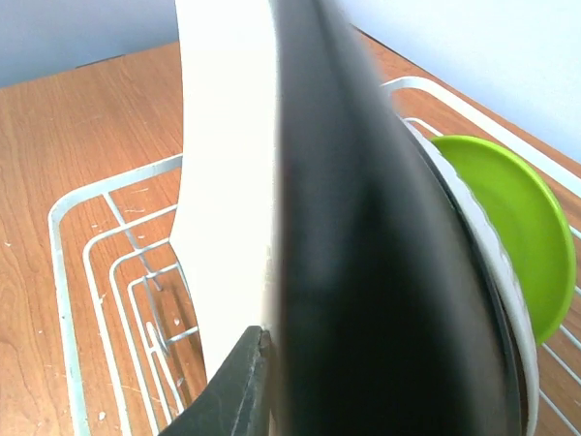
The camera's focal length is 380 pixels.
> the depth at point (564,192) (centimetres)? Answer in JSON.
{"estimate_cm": 38.6}
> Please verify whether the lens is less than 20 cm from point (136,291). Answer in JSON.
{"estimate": false}
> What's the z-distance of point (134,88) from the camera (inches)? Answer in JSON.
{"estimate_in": 21.8}
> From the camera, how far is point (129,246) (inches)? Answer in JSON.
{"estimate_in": 14.3}
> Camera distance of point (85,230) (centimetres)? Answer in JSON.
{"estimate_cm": 37.8}
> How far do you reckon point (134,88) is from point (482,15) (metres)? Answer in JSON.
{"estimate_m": 0.483}
